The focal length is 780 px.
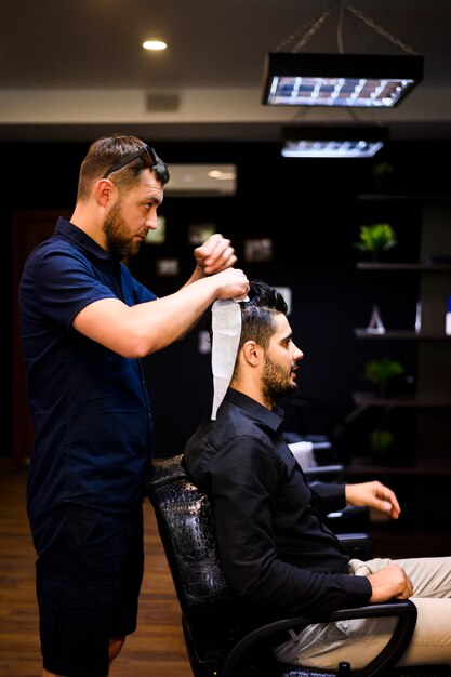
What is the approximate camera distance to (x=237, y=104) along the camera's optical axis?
5.76 m

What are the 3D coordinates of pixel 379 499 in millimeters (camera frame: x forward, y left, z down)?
(2258, -443, 464)

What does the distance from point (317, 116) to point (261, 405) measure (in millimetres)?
4216

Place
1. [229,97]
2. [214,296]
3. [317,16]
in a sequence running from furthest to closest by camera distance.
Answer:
1. [229,97]
2. [317,16]
3. [214,296]

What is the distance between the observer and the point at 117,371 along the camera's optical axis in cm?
179

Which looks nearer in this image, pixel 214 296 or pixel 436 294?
pixel 214 296

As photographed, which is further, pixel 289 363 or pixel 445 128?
pixel 445 128

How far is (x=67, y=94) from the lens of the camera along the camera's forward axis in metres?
5.83

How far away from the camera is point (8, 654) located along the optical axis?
3201 mm

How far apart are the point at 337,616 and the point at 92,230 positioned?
1.05 meters

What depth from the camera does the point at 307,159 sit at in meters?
6.78

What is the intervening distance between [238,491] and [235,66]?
3.99m

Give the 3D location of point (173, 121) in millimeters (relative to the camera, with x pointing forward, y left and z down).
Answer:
(5805, 385, -1610)

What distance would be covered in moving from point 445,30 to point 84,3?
6.58 ft

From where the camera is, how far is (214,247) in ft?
6.02

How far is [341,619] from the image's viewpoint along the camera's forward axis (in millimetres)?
1743

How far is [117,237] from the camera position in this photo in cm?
184

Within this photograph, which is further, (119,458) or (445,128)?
(445,128)

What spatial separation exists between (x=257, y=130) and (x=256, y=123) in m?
0.31

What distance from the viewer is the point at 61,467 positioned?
174cm

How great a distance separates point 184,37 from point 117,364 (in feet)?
10.7

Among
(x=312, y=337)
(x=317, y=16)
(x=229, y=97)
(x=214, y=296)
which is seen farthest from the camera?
(x=312, y=337)

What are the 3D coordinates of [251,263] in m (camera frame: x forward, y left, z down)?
(6.93, -0.23, -0.67)
